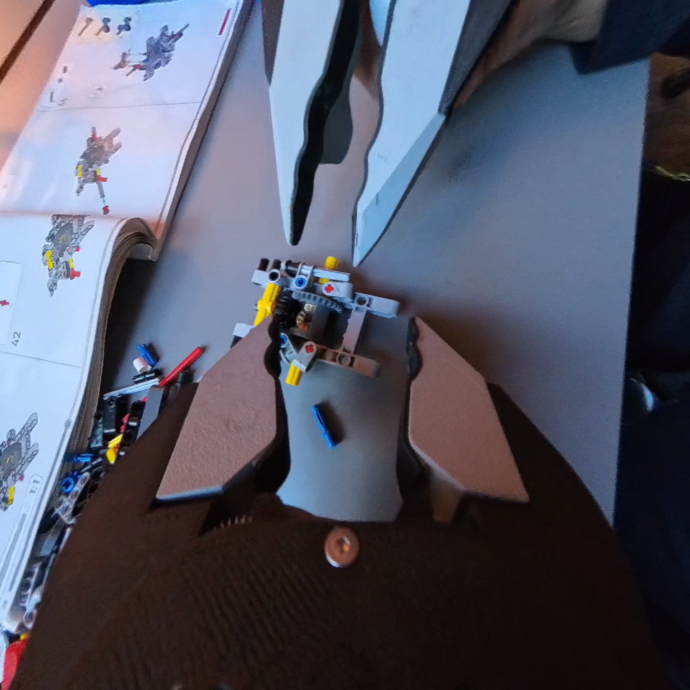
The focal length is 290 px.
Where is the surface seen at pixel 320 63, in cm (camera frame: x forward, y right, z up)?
(11.2, -1.0, 11.0)

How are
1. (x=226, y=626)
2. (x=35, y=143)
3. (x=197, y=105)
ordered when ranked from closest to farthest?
(x=226, y=626) → (x=197, y=105) → (x=35, y=143)

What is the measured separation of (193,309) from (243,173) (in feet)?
0.35

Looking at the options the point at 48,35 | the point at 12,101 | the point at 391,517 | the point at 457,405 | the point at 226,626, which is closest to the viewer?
the point at 226,626

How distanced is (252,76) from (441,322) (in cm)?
25.8

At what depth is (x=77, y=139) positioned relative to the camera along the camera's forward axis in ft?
0.82

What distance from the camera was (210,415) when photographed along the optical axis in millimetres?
80

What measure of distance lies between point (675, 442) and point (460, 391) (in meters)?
0.14

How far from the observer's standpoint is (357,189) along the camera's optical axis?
19.1 cm

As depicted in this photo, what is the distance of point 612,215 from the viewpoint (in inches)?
6.13

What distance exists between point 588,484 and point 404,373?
0.306ft

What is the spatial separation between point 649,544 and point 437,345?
18.7 centimetres

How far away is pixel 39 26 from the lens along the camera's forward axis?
0.33m

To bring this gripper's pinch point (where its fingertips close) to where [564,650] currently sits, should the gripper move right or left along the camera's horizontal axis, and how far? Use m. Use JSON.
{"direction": "right", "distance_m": 0.030}

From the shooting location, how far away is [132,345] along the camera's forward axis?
7.57 inches

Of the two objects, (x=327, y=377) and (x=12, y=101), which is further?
(x=12, y=101)

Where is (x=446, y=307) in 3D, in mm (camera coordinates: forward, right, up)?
(160, 56, 21)

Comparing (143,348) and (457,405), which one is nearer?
(457,405)

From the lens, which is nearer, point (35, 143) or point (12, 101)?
point (35, 143)

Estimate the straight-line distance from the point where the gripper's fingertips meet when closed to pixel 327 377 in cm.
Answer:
3.6

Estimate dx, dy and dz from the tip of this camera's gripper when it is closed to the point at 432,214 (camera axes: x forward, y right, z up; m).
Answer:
(0.024, 0.054, 0.065)

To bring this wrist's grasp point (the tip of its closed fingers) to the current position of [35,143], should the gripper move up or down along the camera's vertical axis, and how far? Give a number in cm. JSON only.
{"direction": "up", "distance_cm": 16.6}

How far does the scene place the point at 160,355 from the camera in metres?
0.19

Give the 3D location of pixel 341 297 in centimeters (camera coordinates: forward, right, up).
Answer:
(15.1, -0.2, 2.5)

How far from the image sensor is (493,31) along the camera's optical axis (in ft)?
0.30

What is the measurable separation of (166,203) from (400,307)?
188mm

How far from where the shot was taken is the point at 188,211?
0.701 ft
